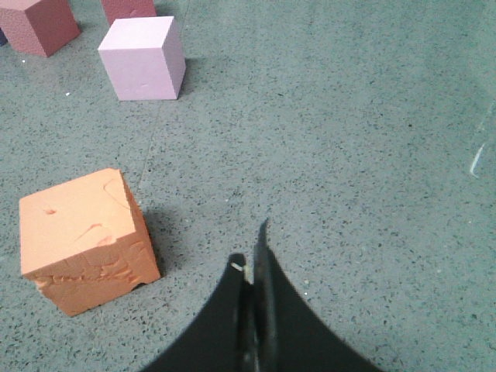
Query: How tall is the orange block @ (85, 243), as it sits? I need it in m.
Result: It stands 0.060 m high.
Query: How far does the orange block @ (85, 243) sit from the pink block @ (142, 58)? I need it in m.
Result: Straight line: 0.211 m.
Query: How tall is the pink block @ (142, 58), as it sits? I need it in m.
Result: It's 0.061 m tall.
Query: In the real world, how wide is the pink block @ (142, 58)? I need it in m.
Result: I'd put it at 0.087 m.
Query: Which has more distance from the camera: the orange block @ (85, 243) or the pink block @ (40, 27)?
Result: The pink block sits farther back.
